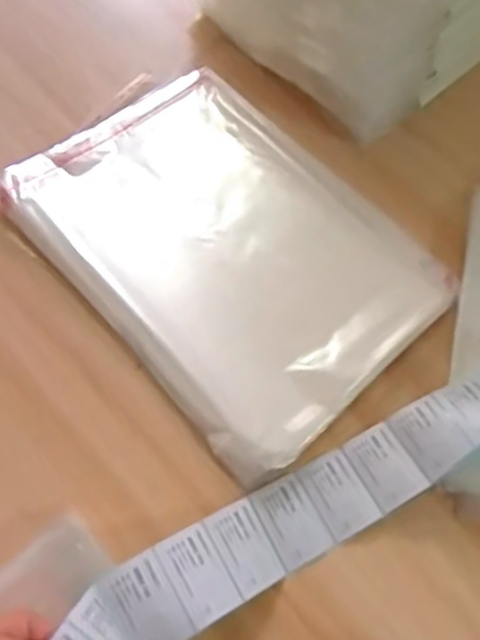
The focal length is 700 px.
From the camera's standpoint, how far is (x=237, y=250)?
24.40 inches

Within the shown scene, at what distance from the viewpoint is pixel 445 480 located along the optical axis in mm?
549

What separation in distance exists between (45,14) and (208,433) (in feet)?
1.730

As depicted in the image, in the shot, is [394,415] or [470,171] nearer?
[394,415]

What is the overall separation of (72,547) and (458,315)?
360mm

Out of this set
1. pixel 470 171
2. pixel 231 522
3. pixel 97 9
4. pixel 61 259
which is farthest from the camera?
pixel 97 9

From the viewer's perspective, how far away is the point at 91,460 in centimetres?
54.4

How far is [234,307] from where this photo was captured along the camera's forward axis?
592 mm

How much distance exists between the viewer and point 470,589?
52.2 cm

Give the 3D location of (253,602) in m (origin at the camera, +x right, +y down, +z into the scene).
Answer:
(0.009, 0.195, 0.506)

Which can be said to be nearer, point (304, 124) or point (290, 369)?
point (290, 369)

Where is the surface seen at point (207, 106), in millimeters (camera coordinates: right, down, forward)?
(-32, -214, 683)

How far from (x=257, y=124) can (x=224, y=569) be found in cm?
41.9

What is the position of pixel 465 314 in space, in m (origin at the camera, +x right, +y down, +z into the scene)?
(0.193, -0.006, 0.605)

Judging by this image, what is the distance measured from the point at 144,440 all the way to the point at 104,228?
0.192 m

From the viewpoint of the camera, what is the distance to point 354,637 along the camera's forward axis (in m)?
0.504

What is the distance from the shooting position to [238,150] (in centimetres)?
67.3

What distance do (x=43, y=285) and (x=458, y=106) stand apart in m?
0.457

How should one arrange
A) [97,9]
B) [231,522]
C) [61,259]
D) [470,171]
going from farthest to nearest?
[97,9] → [470,171] → [61,259] → [231,522]

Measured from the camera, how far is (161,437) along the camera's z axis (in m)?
0.551

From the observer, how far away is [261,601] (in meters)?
0.507

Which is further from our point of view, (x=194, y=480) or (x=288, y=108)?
(x=288, y=108)

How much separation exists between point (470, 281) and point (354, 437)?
0.178m
